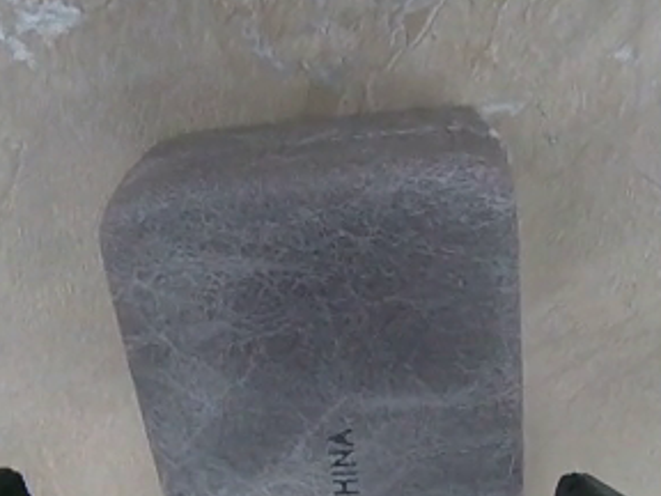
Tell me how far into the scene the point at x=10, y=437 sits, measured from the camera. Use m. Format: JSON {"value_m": 0.199}
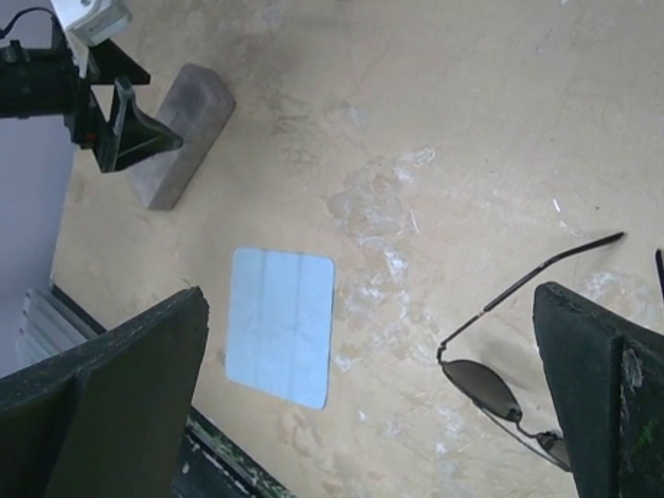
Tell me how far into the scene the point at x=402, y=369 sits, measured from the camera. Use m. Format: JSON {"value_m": 0.456}
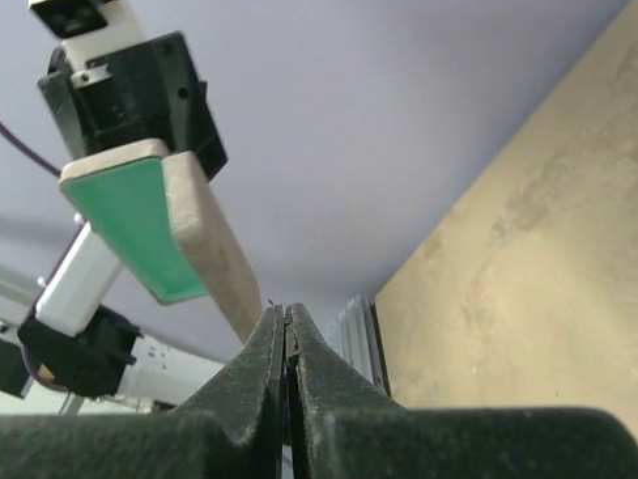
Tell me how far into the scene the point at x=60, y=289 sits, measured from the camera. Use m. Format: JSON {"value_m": 0.527}
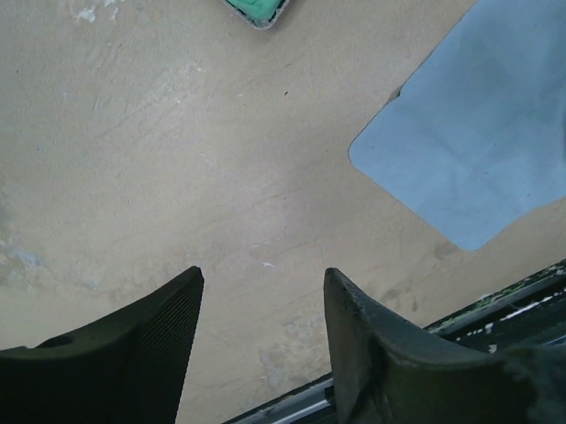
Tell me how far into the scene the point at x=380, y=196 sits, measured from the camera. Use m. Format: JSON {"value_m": 0.242}
